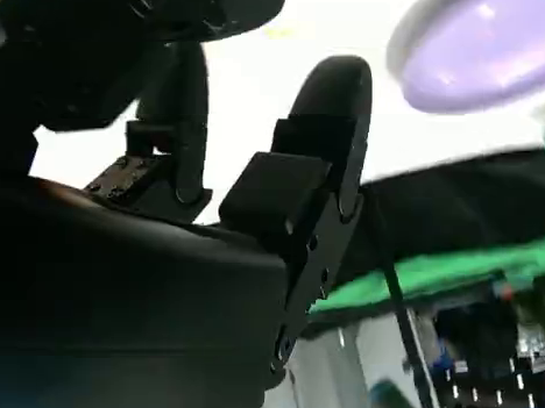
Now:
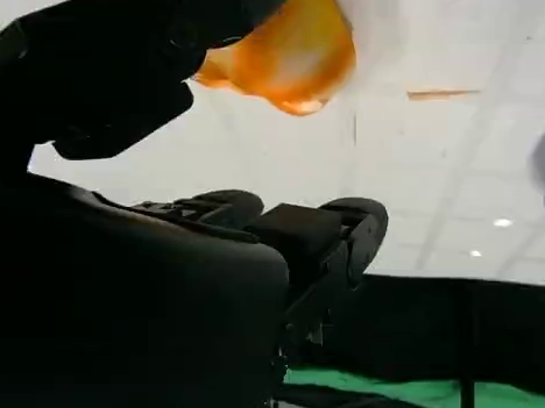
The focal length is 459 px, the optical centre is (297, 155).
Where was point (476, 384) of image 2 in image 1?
[396, 267]
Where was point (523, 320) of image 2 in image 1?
[418, 202]
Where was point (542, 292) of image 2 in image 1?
[427, 174]
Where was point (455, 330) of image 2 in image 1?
[368, 230]
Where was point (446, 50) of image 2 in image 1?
out of view
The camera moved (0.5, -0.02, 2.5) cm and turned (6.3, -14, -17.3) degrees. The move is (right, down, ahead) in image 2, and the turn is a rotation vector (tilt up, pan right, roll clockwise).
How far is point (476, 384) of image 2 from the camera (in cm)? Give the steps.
Match in image 1: (396, 267)
Lens distortion: small
Without the rotation = (396, 267) rotated by (-6.3, 14, 17.3) degrees = (475, 379)
Shift in y = 379 - 384 = -5 px, too small to triangulate
Estimated depth ≈ 80.2 cm
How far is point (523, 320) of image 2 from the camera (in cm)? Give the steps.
Match in image 1: (418, 202)
Lens distortion: small
Without the rotation = (418, 202) rotated by (-6.3, 14, 17.3) degrees = (521, 317)
Shift in y = 317 - 320 = -3 px, too small to triangulate
Estimated depth ≈ 84.7 cm
